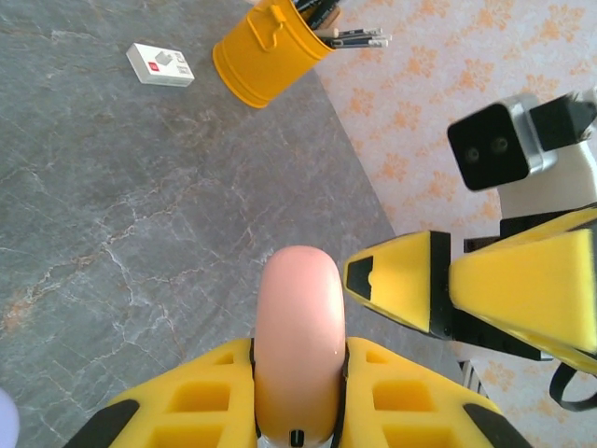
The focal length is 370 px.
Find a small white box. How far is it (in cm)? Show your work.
Position in the image: (159, 65)
Edges: (129, 61), (192, 73)
Apparent span = sqrt((192 - 129)^2 + (73 - 61)^2) = 64 px
Actual span ≈ 5.7 cm
Depth = focal length * actual span / apparent span = 370 * 5.7 / 64 = 33.0 cm
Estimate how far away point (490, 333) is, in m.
0.192
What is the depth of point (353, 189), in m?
0.581
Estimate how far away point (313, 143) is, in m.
0.540
